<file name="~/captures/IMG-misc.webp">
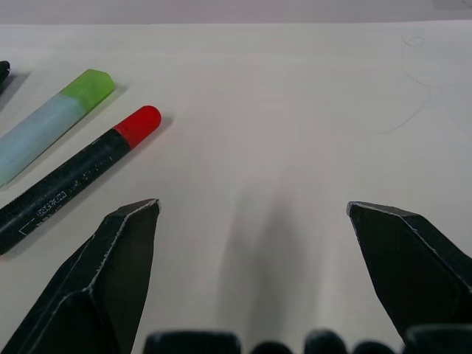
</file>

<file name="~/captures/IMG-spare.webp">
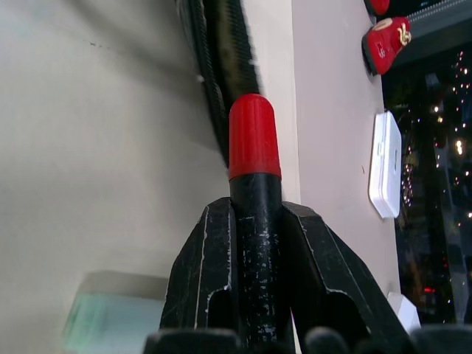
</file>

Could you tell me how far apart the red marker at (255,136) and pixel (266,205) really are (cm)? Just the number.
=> 2.4
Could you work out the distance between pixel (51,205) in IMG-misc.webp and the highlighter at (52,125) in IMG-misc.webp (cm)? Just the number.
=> 7.1
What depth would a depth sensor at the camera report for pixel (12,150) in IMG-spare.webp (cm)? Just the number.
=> 12.1
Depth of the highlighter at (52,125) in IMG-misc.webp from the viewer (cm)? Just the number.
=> 20.4
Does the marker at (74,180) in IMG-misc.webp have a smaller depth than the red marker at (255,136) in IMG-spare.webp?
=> Nope
